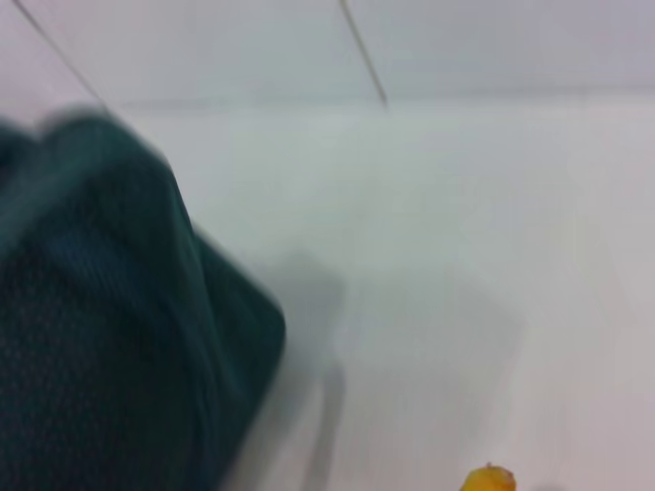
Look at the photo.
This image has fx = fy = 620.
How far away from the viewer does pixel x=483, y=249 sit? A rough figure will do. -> 364 millimetres
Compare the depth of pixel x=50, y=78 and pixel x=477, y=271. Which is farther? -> pixel x=50, y=78
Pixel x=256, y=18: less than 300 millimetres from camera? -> no
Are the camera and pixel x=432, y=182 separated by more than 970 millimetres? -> no
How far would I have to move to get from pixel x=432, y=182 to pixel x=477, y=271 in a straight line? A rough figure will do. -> 77 millimetres
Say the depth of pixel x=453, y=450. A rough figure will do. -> 307 millimetres
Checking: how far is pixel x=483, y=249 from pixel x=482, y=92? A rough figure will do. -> 120 millimetres
